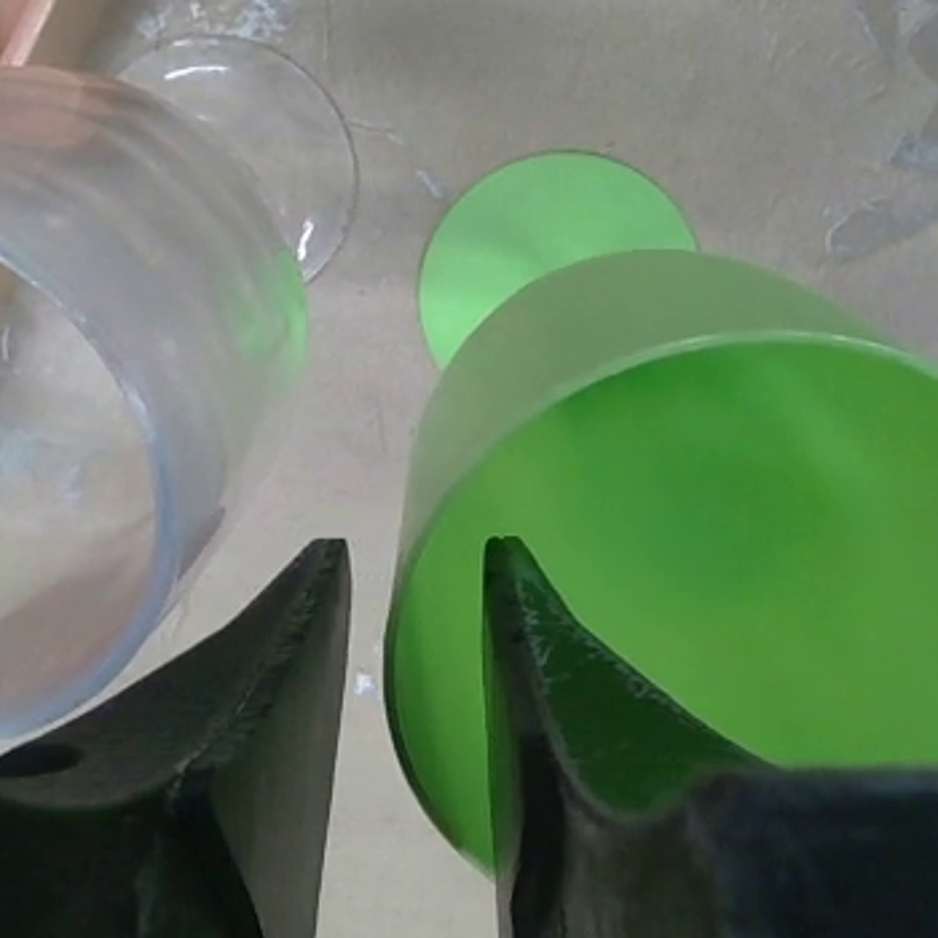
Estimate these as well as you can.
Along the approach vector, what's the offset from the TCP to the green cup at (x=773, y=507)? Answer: Approx. 1.0 in
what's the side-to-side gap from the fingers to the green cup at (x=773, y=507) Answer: Right 2.4 in
